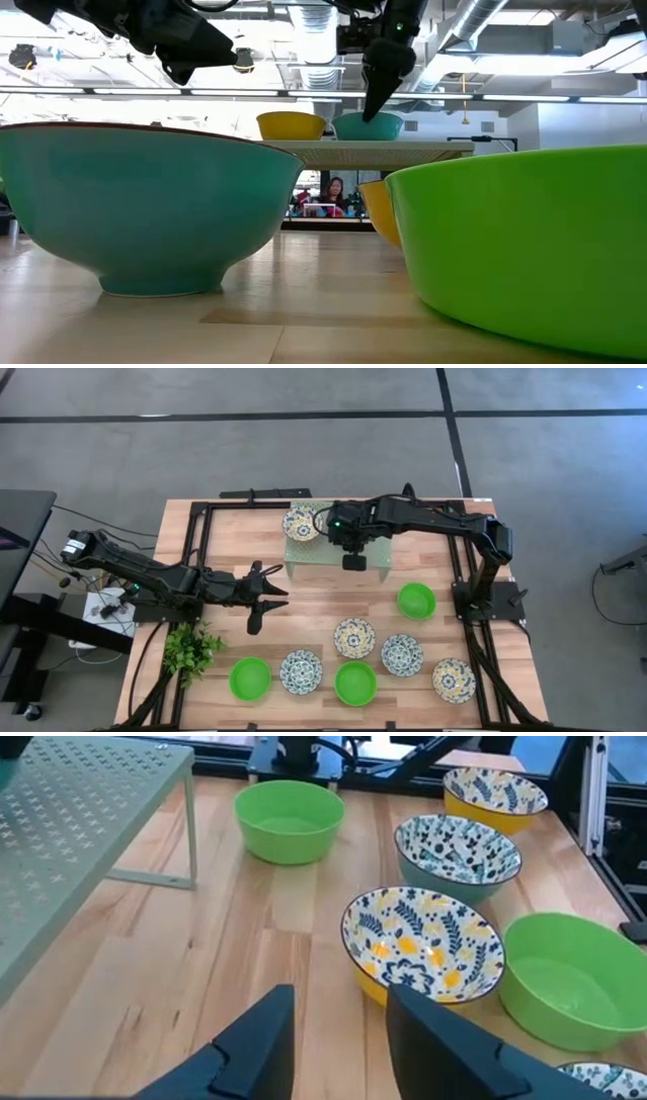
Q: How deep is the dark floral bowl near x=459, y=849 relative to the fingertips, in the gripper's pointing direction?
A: 390 mm
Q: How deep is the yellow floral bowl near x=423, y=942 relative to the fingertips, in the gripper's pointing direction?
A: 269 mm
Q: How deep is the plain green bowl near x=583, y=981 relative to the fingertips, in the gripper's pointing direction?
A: 255 mm
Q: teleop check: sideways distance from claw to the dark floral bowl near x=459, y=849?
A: 154 mm right
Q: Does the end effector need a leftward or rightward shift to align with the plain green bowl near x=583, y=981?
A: right
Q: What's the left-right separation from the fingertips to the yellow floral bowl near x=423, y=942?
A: 92 mm right
